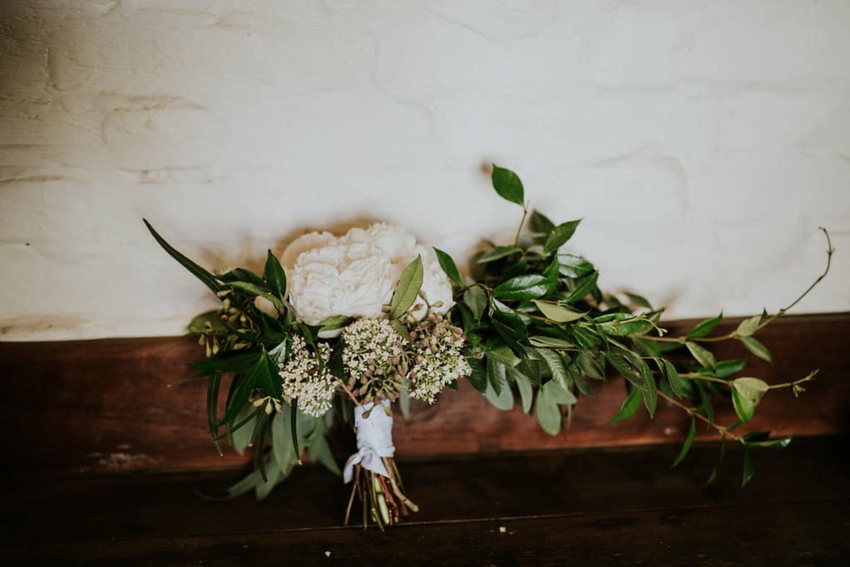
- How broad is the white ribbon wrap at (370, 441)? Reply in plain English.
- The physical width of the white ribbon wrap at (370, 441) comes out to 3.9 centimetres.
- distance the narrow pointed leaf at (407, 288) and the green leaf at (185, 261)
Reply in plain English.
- The 3D distance between the narrow pointed leaf at (407, 288) and the green leaf at (185, 261) comes to 19.3 centimetres.
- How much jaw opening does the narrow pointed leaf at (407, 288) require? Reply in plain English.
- The narrow pointed leaf at (407, 288) is approximately 2.0 centimetres in width.
